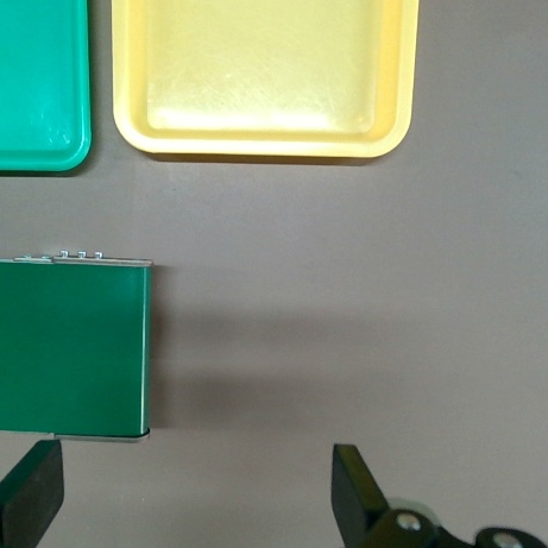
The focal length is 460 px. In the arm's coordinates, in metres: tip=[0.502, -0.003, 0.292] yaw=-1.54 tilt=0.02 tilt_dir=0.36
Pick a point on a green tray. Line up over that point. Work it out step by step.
Green tray: pixel (27, 344)
Spot straight below the gripper: (220, 317)
Offset right in the picture ≈ -0.162 m
Offset up in the picture ≈ -0.010 m
Picture right, in the arm's axes = (cos(yaw), sin(yaw)) = (cos(-1.54), sin(-1.54)) = (0.031, -1.000)
Picture up, in the arm's axes = (-sin(yaw), cos(yaw)) = (1.000, 0.031)
Move = offset right × picture right + offset up × picture up = -0.162 × (0.031, -1.000) + (-0.010) × (1.000, 0.031) = (-0.015, 0.162) m
Goal = tip + move = (0.502, -0.003) + (-0.015, 0.162) = (0.487, 0.159) m
Distance to move = √((-0.015)² + 0.162²) = 0.163 m
Lined up before moving (within 0.02 m)? 0.163 ≥ 0.02, so no
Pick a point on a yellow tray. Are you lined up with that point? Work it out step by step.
Yellow tray: pixel (298, 77)
Spot straight below the gripper: (220, 317)
Offset right in the picture ≈ 0.077 m
Offset up in the picture ≈ 0.226 m
Picture right, in the arm's axes = (cos(yaw), sin(yaw)) = (cos(-1.54), sin(-1.54)) = (0.031, -1.000)
Picture up, in the arm's axes = (-sin(yaw), cos(yaw)) = (1.000, 0.031)
Move = offset right × picture right + offset up × picture up = 0.077 × (0.031, -1.000) + 0.226 × (1.000, 0.031) = (0.228, -0.070) m
Goal = tip + move = (0.502, -0.003) + (0.228, -0.070) = (0.730, -0.073) m
Distance to move = √(0.228² + (-0.070)²) = 0.239 m
Lined up (within 0.02 m)? 0.239 ≥ 0.02, so no
